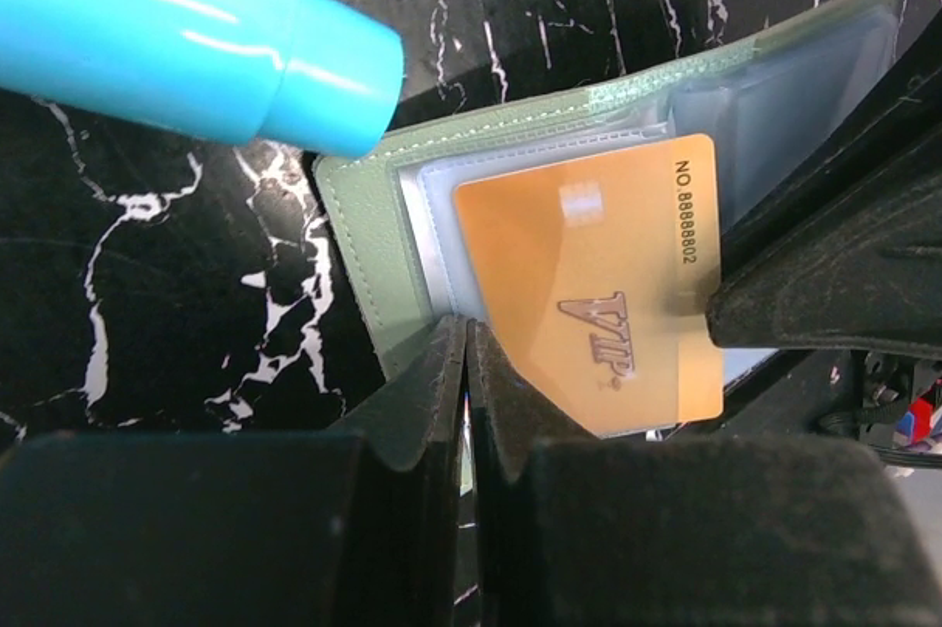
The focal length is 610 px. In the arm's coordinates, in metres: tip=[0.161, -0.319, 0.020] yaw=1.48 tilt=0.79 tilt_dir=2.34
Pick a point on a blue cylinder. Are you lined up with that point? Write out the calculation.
Blue cylinder: pixel (137, 11)
Going straight down, the gripper lands at: (450, 325)
Gap right in the image ≈ -0.066 m
Gap up in the image ≈ 0.069 m
Image right, in the arm's axes = (cos(yaw), sin(yaw)) = (cos(1.48), sin(1.48)) = (0.091, 0.996)
Image up, in the arm's axes = (-sin(yaw), cos(yaw)) = (-0.996, 0.091)
Move = gap right × image right + gap up × image up = -0.066 × (0.091, 0.996) + 0.069 × (-0.996, 0.091) = (-0.075, -0.059) m
Goal = tip + move = (0.161, -0.319) + (-0.075, -0.059) = (0.086, -0.378) m
Distance to move = √((-0.075)² + (-0.059)²) = 0.095 m
Lined up (within 0.02 m)? 0.095 ≥ 0.02, so no
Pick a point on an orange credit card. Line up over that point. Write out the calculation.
Orange credit card: pixel (595, 251)
Going straight down, the gripper lands at: (450, 325)
Gap right in the image ≈ 0.020 m
Gap up in the image ≈ 0.024 m
Image right, in the arm's axes = (cos(yaw), sin(yaw)) = (cos(1.48), sin(1.48)) = (0.091, 0.996)
Image up, in the arm's axes = (-sin(yaw), cos(yaw)) = (-0.996, 0.091)
Move = gap right × image right + gap up × image up = 0.020 × (0.091, 0.996) + 0.024 × (-0.996, 0.091) = (-0.022, 0.022) m
Goal = tip + move = (0.161, -0.319) + (-0.022, 0.022) = (0.139, -0.297) m
Distance to move = √((-0.022)² + 0.022²) = 0.031 m
Lined up before the move (within 0.02 m)? 0.031 ≥ 0.02, so no
